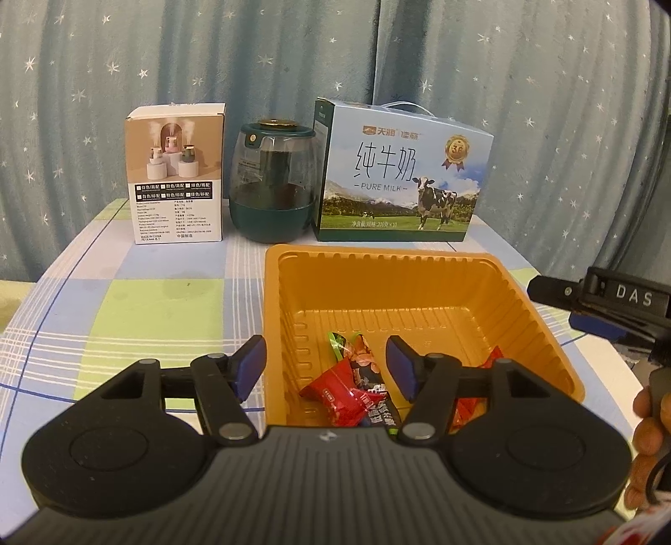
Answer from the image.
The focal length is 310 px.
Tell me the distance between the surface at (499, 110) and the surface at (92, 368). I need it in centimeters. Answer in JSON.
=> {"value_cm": 87}
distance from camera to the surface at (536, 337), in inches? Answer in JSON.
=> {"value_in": 10}
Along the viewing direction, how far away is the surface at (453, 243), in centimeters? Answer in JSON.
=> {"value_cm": 52}
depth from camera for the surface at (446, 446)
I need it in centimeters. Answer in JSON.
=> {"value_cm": 5}
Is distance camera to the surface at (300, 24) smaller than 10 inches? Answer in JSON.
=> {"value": false}
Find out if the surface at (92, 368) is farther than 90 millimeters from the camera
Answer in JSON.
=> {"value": true}
